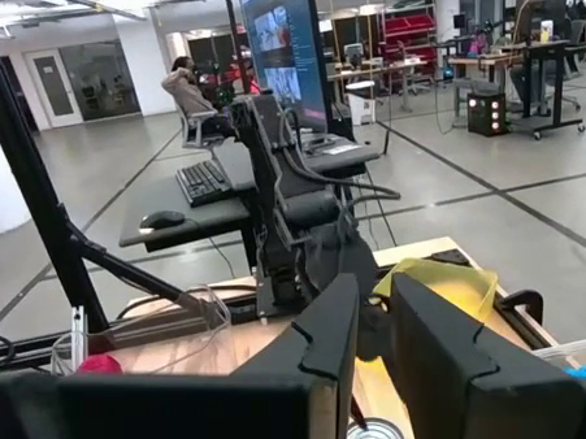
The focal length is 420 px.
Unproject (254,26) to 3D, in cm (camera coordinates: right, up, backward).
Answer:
(-12.9, 65.7, -145.2)

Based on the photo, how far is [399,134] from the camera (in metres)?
5.584

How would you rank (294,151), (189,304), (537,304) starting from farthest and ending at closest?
(189,304) → (537,304) → (294,151)

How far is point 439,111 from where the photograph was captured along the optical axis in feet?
20.910

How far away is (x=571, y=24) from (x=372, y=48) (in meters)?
2.462

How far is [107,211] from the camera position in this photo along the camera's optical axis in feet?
13.304

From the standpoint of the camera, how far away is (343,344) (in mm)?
69

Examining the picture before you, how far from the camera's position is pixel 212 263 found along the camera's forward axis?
2.936 m

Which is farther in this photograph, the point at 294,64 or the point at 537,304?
the point at 294,64

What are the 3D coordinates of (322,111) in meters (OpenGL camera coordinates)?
(0.081, 0.286, -1.112)

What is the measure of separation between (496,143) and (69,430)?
5.123 meters

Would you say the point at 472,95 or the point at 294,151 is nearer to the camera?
the point at 294,151

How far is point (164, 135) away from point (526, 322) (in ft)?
18.735

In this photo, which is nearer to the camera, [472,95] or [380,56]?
[472,95]

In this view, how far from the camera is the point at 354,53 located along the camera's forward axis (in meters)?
5.675

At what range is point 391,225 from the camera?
3121 millimetres

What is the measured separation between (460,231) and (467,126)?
3067 millimetres

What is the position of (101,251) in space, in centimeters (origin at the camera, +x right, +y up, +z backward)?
(-33.3, -5.6, -77.7)

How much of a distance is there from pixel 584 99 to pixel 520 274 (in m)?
4.628

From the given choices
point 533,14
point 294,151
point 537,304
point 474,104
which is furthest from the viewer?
point 474,104

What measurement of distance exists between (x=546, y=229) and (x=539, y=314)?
233.4 cm

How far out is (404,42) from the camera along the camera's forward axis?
19.212 feet

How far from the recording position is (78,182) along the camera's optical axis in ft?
15.801
